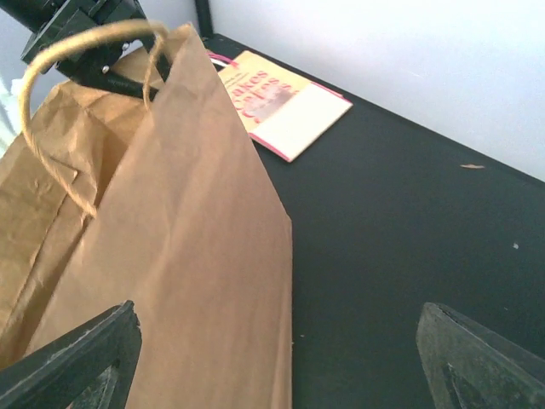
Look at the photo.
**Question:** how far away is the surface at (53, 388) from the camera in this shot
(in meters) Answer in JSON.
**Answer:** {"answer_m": 0.065}

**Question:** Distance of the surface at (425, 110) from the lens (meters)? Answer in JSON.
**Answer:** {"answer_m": 0.662}

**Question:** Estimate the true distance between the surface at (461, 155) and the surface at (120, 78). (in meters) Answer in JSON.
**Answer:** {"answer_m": 0.607}

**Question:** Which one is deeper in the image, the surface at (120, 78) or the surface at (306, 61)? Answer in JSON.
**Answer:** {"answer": "surface at (306, 61)"}

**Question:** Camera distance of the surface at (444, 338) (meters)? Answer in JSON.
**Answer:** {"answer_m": 0.085}

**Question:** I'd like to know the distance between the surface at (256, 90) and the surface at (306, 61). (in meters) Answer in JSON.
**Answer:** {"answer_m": 0.152}

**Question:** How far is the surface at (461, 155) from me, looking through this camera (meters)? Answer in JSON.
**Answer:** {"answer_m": 0.623}

